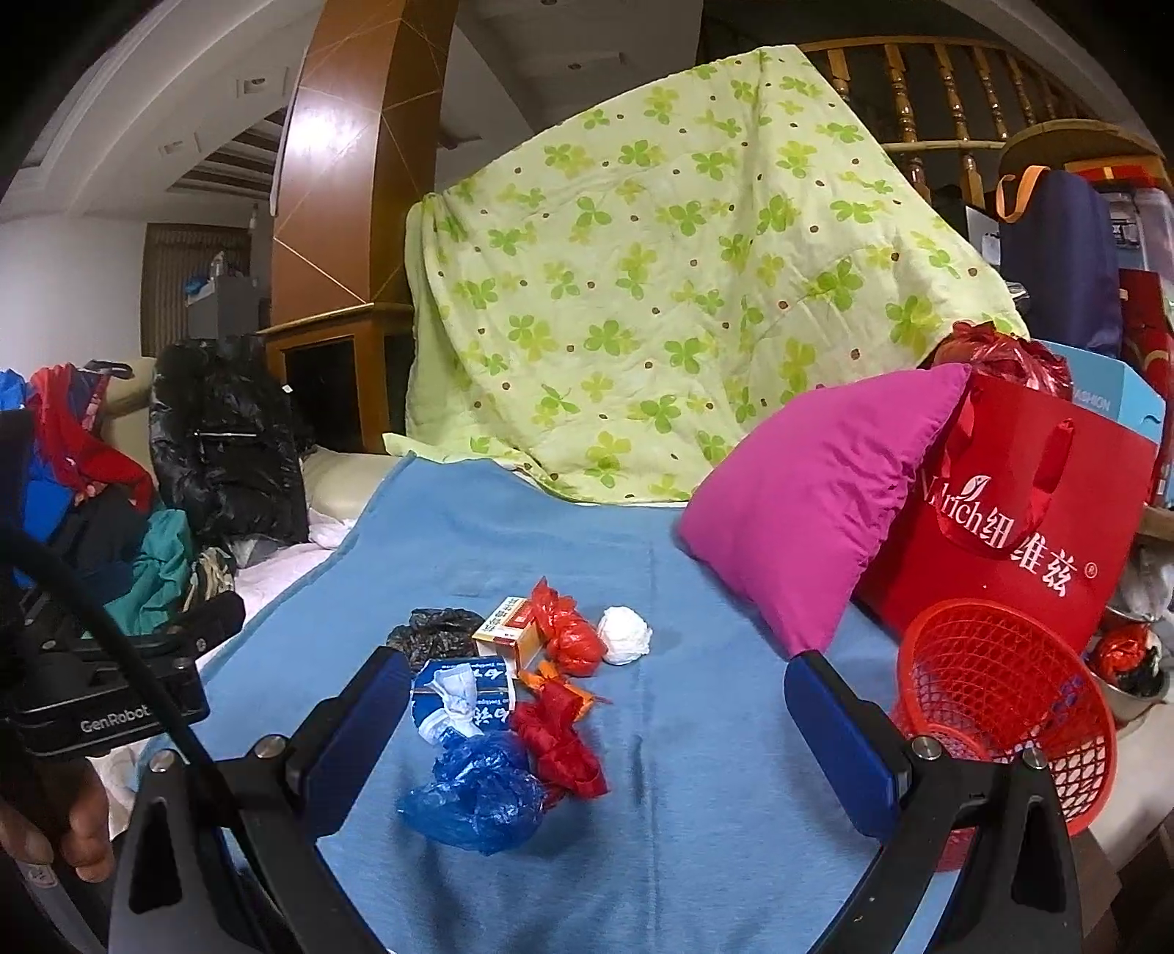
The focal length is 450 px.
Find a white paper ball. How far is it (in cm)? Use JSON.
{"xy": [624, 635], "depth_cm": 44.4}
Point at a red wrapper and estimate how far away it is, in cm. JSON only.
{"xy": [562, 742], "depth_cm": 31.2}
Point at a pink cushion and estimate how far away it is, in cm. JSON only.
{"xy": [815, 505], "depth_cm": 44.7}
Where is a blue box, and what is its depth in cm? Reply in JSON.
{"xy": [494, 709], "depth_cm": 36.6}
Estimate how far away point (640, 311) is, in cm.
103.9
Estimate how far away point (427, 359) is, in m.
1.122
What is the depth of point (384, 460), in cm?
96.4
